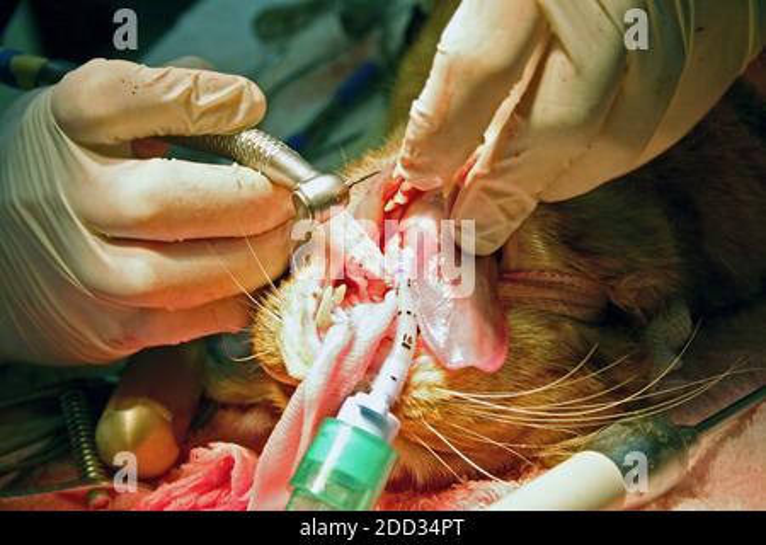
breadth of the dental drill handpiece at (278, 169): 12 millimetres
true width of the metal coil spring at (82, 435): 8 millimetres
